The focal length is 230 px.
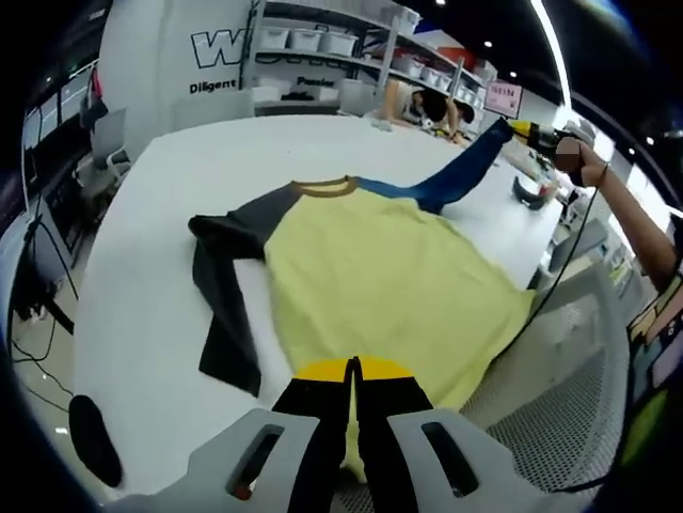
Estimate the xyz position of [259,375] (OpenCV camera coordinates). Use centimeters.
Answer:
(-6.4, 8.9, 14.3)

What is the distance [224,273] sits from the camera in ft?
0.731

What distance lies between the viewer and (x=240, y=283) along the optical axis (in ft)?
0.775

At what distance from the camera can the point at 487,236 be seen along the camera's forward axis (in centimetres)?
41.4

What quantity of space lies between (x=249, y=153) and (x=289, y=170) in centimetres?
16.3

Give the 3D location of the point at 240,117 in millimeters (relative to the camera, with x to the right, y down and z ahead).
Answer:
(-545, -718, 915)

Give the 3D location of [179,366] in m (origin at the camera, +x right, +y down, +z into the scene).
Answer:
(-0.157, 0.104, 0.152)

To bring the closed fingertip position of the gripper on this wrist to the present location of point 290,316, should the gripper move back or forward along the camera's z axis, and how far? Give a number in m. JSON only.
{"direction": "forward", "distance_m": 0.090}

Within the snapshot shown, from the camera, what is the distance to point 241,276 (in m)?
0.243

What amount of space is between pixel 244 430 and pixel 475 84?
5.075 metres

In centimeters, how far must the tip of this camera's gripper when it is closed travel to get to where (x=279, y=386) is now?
9.5

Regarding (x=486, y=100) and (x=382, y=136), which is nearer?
(x=382, y=136)

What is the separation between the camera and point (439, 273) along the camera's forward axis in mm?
302

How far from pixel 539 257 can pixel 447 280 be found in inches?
14.32

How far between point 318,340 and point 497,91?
2.599m

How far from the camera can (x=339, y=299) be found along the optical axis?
0.796ft

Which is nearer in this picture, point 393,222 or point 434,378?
point 434,378

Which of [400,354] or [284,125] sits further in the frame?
[284,125]

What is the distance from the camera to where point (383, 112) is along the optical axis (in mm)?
1277

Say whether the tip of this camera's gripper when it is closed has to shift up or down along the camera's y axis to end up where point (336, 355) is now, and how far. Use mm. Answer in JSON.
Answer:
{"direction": "down", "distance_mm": 41}

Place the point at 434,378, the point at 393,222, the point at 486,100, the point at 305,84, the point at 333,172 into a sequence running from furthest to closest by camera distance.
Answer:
1. the point at 305,84
2. the point at 486,100
3. the point at 333,172
4. the point at 393,222
5. the point at 434,378

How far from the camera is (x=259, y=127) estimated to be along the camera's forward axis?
723 millimetres

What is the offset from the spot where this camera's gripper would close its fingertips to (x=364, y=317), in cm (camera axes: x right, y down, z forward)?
(2.2, 1.4, 10.7)

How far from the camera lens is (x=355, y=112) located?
2.084 meters

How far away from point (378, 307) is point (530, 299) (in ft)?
0.868

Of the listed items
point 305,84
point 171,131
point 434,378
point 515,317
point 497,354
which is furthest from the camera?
point 305,84

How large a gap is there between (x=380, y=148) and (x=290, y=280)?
0.629 m
